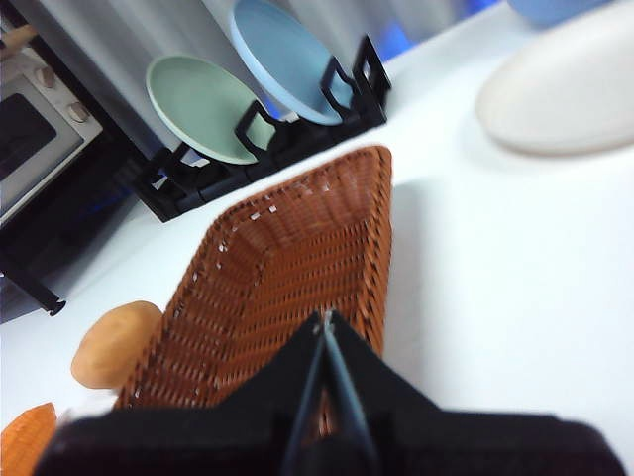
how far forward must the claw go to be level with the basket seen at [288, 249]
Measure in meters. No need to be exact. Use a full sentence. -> The remaining forward travel before the fingers are even with the basket seen at [288, 249] is 0.30 m.
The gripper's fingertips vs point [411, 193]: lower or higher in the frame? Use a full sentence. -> In the frame, the gripper's fingertips appear lower than point [411, 193].
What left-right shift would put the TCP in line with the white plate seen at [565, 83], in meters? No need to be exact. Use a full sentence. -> The lateral shift required before the jaws line up with the white plate seen at [565, 83] is 0.22 m right.
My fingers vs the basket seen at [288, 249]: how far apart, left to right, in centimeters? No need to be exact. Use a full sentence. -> The off-center distance of the basket seen at [288, 249] from the gripper centerline is 4 cm left.
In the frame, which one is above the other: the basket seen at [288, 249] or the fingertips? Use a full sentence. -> The basket seen at [288, 249] appears above the fingertips in the frame.
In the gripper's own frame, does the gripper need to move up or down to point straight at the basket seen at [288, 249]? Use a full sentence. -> To aim directly at the basket seen at [288, 249], the end effector must shift, in its own frame, down.
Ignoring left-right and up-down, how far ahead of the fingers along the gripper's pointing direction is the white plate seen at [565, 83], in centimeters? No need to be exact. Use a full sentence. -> The along-axis distance from the fingertips to the white plate seen at [565, 83] works out to 33 cm.
